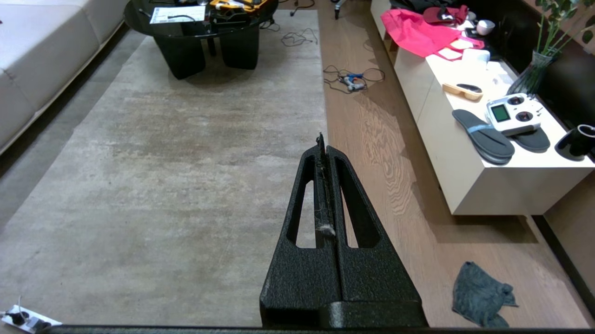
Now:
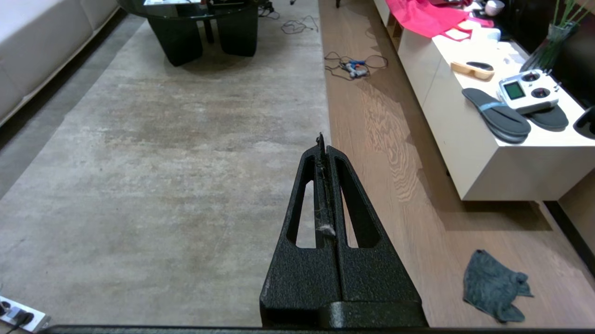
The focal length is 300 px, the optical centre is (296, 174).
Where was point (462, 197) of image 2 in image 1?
[452, 212]
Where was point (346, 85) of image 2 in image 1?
[344, 98]
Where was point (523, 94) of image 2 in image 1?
[508, 117]
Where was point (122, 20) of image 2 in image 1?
[127, 32]
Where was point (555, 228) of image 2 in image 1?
[541, 241]
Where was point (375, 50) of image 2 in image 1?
[373, 63]
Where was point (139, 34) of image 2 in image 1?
[143, 46]
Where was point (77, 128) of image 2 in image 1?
[86, 141]
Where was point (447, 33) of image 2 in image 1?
[440, 53]
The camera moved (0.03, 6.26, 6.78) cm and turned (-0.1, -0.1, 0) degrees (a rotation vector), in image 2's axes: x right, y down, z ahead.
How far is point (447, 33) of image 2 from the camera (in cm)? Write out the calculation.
Match in image 1: (440, 53)
Lens distortion: small
With the camera's turn undone = (440, 53) rotated by (0.1, 0.1, 0) degrees = (441, 52)
Disparity in y = 52 − 33 = 19 px
Pixels from centre = 52 − 174 = -122 px
Depth = (focal length × move down − pixels from centre × move ahead) ÷ disparity = (300 × 6.26 − (-122) × 6.78) ÷ 19 = (1878 − (-827.16)) ÷ 19 = 2705.16 ÷ 19 = 142.4 cm
